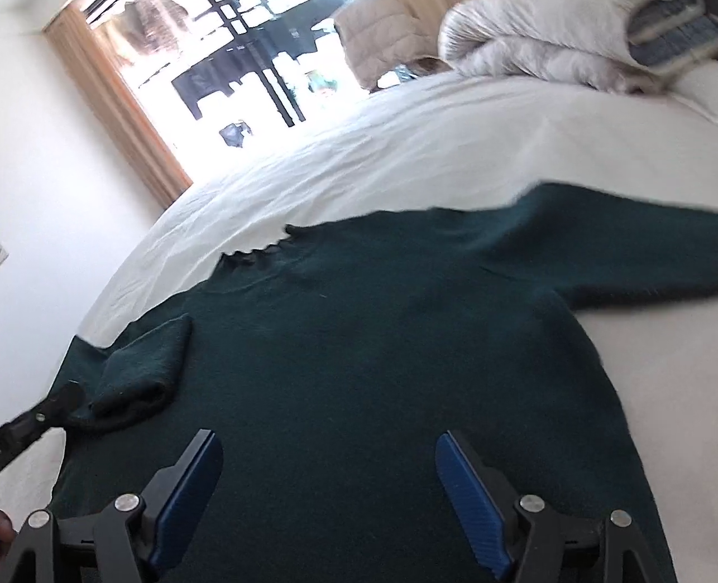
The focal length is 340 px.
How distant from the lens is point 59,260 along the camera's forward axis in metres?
1.175

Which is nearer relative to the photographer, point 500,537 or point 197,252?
point 500,537

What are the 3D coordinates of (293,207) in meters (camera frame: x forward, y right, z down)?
(0.491, -0.093, -0.126)

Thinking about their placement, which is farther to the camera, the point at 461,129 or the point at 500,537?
the point at 461,129

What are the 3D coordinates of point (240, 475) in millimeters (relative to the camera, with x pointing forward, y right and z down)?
(170, -68, 106)

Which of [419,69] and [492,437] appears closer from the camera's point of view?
[492,437]

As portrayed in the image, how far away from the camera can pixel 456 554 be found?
10.6 centimetres

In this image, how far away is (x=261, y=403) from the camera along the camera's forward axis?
8.10 inches

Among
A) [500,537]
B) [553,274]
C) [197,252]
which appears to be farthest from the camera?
[197,252]

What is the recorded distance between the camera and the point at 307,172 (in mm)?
637

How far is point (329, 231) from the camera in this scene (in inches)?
13.81

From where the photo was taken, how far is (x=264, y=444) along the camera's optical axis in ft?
0.597

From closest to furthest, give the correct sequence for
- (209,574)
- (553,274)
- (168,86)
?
(209,574) < (553,274) < (168,86)

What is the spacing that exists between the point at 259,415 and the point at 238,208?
0.515 m

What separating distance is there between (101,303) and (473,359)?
72.4 cm

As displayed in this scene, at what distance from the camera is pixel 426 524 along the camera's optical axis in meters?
0.121

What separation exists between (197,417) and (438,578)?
192 mm

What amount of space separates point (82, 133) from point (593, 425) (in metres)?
2.513

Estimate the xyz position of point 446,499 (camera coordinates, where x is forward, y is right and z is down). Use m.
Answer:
(0.128, 0.041, 0.090)

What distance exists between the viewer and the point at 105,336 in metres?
0.438

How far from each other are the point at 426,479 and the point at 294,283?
20.3 centimetres

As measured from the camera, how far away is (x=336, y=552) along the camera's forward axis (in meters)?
0.121

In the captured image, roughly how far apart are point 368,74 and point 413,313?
6.916 ft
